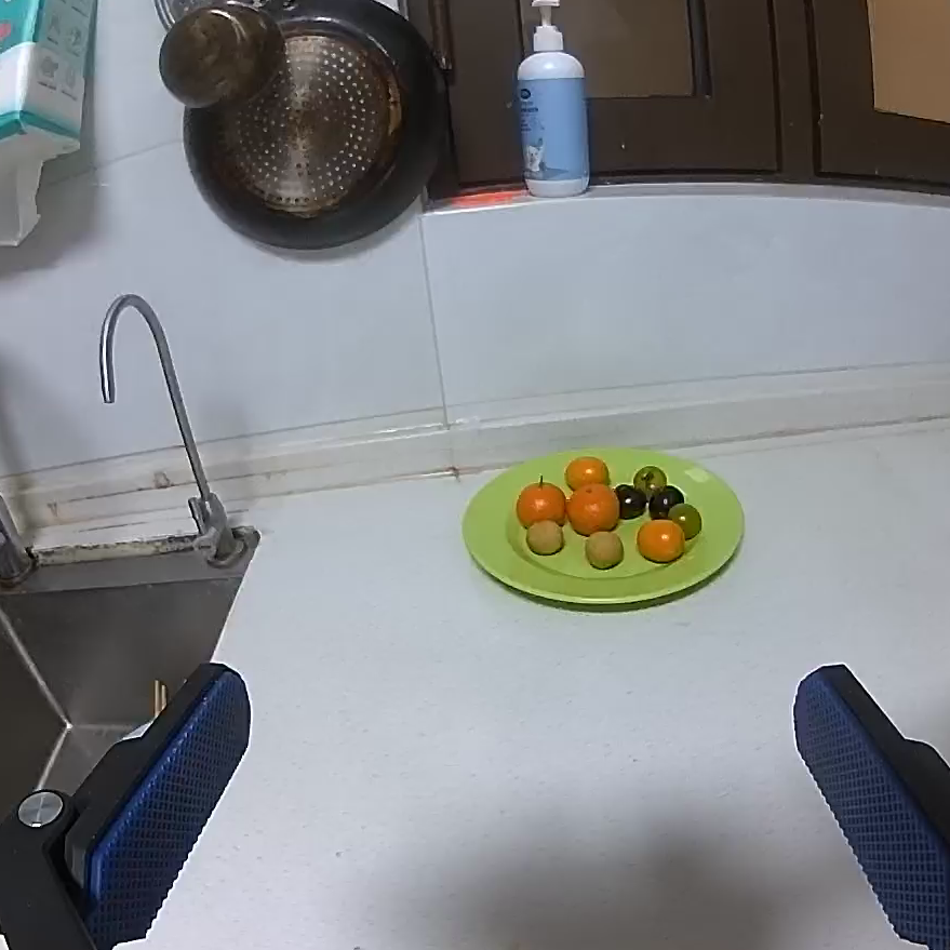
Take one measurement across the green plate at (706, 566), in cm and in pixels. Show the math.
True size ≈ 21.7 cm
Edges: (462, 528), (744, 528)
Size in pixels = 744 - 462 = 282 px
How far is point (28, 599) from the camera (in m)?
0.53
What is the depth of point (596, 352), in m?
0.61
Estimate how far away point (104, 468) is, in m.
0.61
